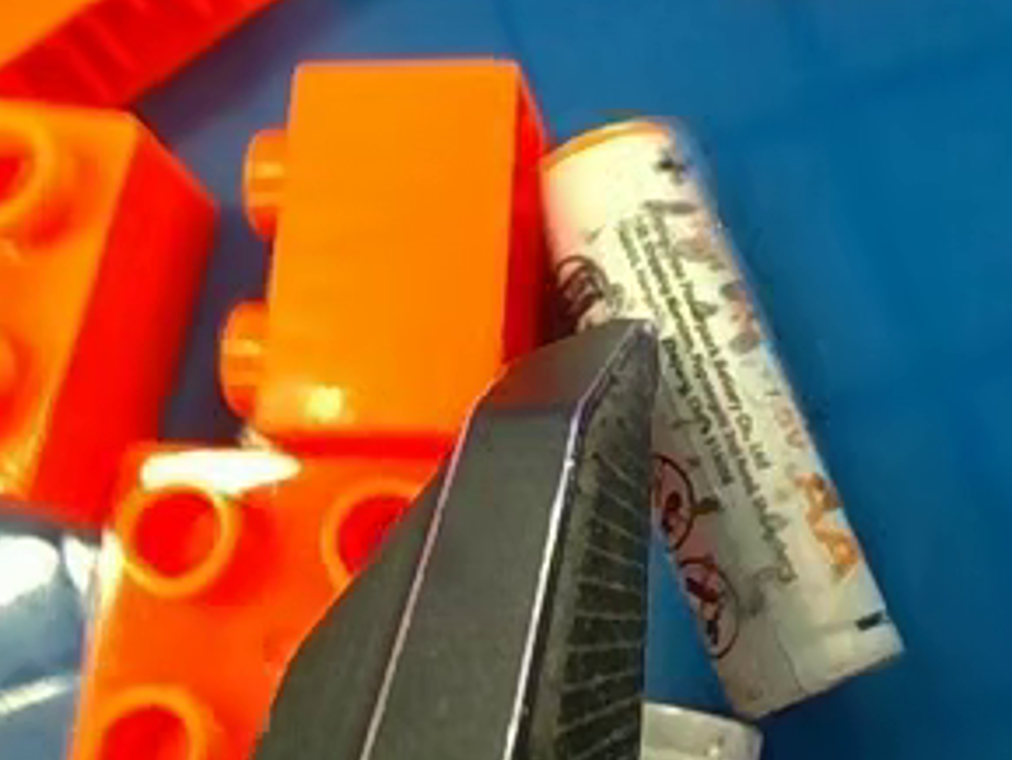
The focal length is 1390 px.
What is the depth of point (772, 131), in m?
0.134
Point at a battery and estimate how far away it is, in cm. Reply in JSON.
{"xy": [768, 555], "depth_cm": 10.8}
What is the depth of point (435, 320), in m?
0.109
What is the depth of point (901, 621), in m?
0.119
